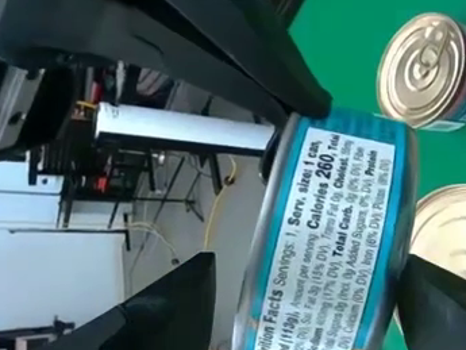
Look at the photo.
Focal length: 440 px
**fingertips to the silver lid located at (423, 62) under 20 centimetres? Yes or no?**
no

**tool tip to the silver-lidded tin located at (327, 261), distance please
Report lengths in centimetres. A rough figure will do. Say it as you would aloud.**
three centimetres

